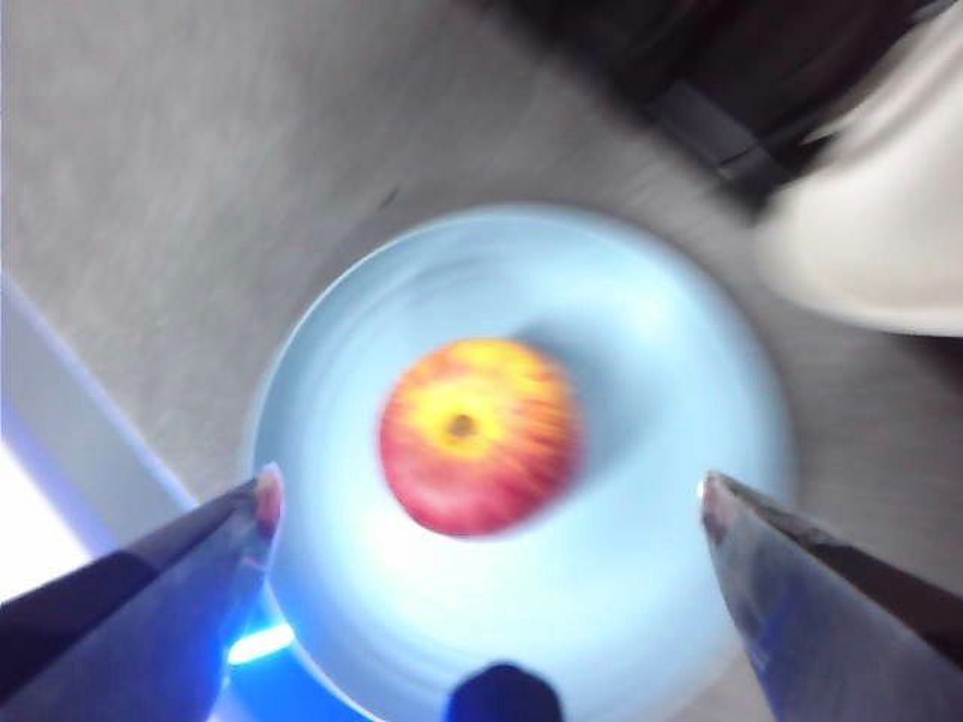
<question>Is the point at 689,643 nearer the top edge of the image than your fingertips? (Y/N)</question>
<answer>N</answer>
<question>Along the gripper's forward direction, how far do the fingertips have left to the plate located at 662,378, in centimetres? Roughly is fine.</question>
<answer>13</answer>
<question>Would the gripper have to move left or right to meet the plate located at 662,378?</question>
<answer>right</answer>
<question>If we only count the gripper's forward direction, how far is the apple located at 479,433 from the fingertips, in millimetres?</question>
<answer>71</answer>
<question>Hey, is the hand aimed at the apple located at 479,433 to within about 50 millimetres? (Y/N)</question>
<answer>Y</answer>
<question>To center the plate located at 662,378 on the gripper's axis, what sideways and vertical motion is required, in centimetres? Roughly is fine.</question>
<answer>right: 7, down: 3</answer>
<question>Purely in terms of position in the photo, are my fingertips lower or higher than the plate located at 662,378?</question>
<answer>lower</answer>
